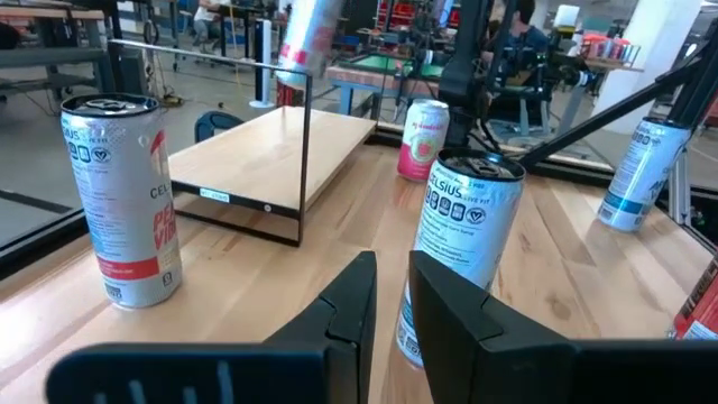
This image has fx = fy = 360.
the red Coca-Cola Zero Sugar can located at 697,319 distance from viewpoint	28.9 centimeters
the red Coca-Cola Zero Sugar can located at 697,319 L/R	Right
